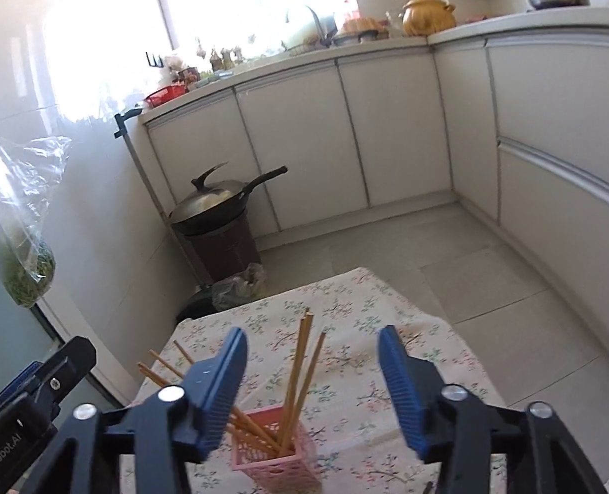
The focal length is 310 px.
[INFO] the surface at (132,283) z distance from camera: 0.84 m
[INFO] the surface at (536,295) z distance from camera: 0.73 m
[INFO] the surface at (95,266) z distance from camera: 0.69 m
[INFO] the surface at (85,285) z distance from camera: 0.64 m
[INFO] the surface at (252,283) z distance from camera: 1.09 m
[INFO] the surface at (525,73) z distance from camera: 0.54 m
